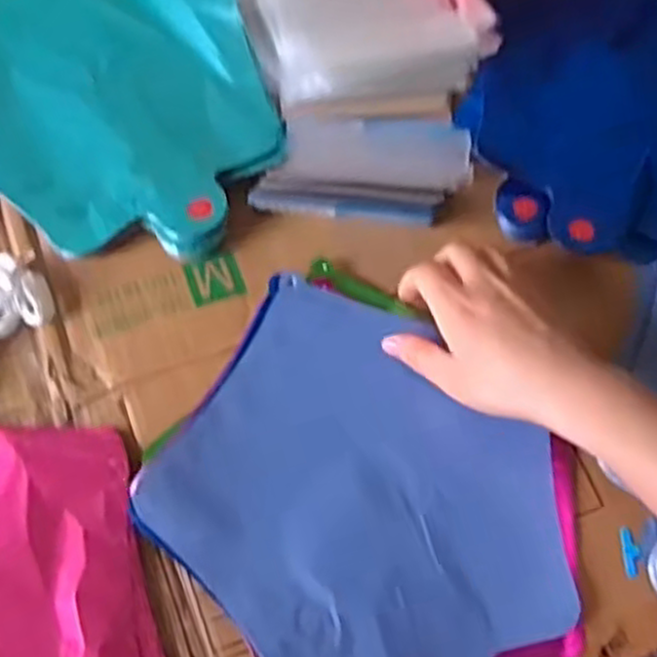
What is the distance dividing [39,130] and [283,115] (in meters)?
0.160

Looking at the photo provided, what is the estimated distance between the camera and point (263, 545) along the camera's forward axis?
16.22 inches

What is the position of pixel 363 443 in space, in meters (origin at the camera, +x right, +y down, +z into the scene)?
(0.020, 0.068, 0.442)

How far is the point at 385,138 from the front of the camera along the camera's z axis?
20.32 inches

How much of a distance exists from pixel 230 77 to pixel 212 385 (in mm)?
221

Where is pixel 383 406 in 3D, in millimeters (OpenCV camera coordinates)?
(33, 47, 449)

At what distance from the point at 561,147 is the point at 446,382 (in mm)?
221

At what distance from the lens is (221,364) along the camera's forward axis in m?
0.456

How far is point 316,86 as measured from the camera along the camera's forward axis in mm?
525

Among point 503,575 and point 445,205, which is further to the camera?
point 445,205

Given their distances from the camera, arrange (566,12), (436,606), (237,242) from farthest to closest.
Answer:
(566,12) > (237,242) > (436,606)

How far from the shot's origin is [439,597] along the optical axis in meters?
0.406

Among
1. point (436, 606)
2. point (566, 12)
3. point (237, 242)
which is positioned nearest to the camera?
point (436, 606)

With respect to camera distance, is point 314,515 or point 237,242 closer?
point 314,515

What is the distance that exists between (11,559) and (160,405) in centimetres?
11.6

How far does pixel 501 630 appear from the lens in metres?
0.402

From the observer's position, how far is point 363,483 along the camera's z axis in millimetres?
433

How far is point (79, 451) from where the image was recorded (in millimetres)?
425

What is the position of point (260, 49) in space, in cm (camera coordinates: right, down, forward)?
(-4.6, -18.8, 53.3)

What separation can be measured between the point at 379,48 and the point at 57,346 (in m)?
0.292

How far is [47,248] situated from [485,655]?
358mm

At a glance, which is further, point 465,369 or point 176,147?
point 176,147

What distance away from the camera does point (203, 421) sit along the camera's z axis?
43.9 centimetres
